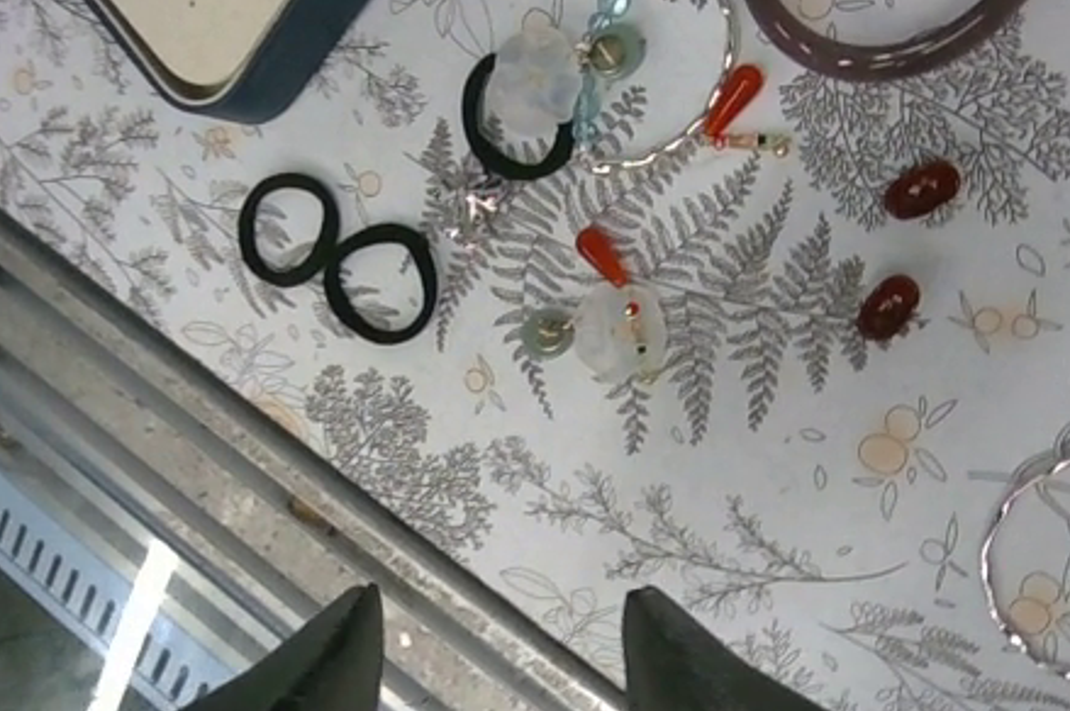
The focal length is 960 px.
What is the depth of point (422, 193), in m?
0.305
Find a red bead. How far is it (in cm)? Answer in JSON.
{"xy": [593, 242], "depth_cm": 28.0}
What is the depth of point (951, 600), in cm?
26.3
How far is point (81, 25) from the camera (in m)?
0.347
